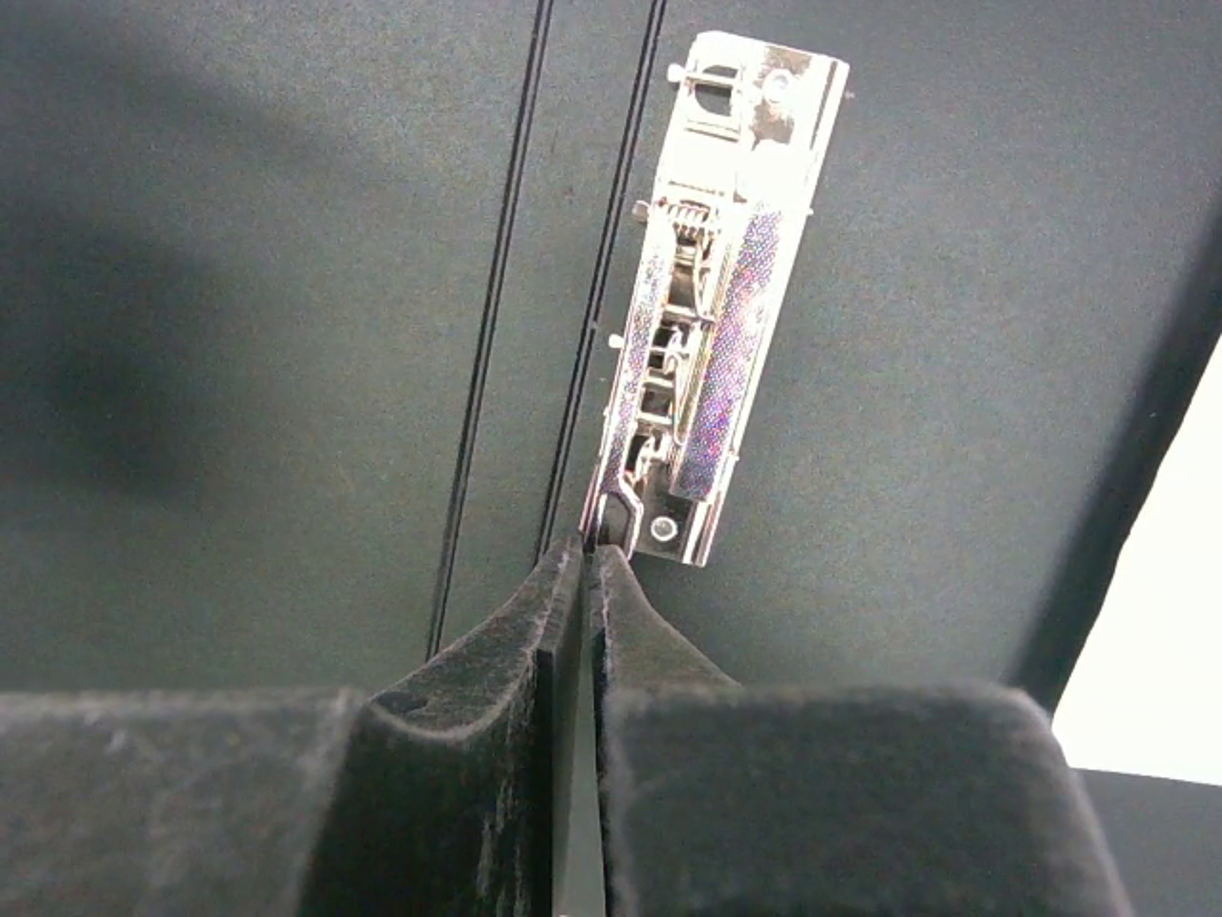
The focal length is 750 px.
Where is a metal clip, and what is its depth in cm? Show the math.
Pixel: (757, 104)
Opposite edges: (639, 550), (765, 44)
Size in the image = √((765 - 639)² + (550 - 44)²) = 521 px
Real size ≈ 9.6 cm
Distance = focal length × real size / size in the image = 750 × 9.6 / 521 = 13.8 cm
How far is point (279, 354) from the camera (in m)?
0.15
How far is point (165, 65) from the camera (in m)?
0.14
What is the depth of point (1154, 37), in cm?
12.8
